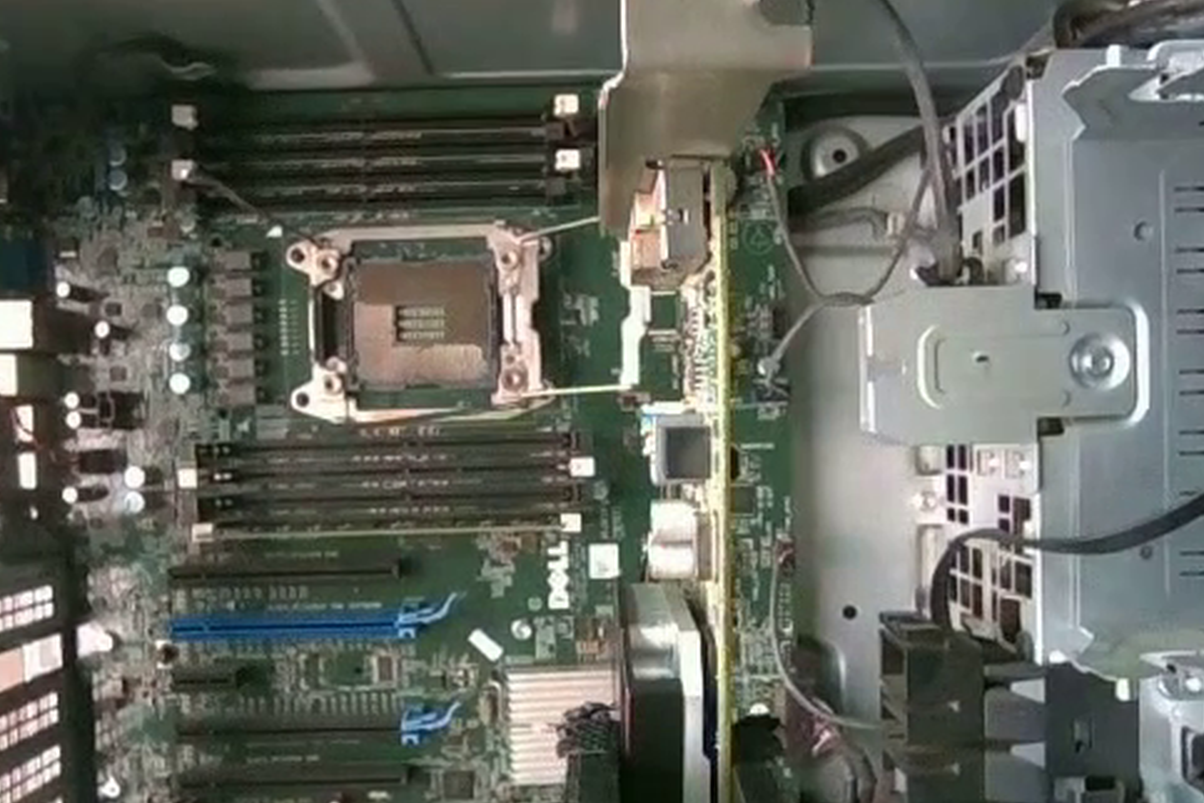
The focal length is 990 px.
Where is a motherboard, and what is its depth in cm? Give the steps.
Position in the image: (390, 422)
Edge pixels: (67, 520), (788, 478)
Span in pixels = sqrt((788 - 67)^2 + (520 - 478)^2) = 722 px
Actual span: about 28.4 cm
Depth = focal length * actual span / span in pixels = 990 * 28.4 / 722 = 38.9 cm
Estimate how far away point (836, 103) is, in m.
0.397
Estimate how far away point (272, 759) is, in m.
0.387
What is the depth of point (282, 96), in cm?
38.0
